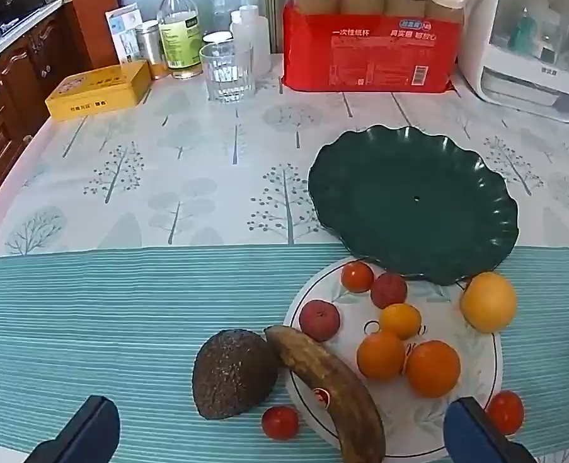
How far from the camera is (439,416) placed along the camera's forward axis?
27.3 cm

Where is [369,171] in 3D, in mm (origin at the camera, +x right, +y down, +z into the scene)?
(102, -73, 457)

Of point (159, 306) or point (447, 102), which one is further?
point (447, 102)

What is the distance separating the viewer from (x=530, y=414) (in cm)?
26.5

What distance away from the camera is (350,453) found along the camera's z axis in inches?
9.37

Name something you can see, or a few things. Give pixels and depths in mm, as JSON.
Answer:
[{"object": "white mat", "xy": [431, 431], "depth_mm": 265}, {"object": "green plate", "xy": [412, 204], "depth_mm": 422}]

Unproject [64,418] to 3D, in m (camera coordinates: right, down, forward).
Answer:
(-0.197, 0.159, 0.274)

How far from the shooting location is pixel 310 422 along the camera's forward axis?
276 millimetres

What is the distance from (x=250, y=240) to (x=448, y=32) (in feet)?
1.479

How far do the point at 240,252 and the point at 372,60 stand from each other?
15.03 inches

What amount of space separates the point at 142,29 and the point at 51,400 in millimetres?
620

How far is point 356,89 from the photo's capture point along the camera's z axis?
0.605m

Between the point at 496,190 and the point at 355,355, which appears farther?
the point at 496,190

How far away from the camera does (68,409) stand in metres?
0.280

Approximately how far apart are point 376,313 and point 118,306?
0.813 feet

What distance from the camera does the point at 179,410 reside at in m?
0.283

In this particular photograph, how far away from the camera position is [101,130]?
0.572 meters

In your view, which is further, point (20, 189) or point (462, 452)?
point (20, 189)
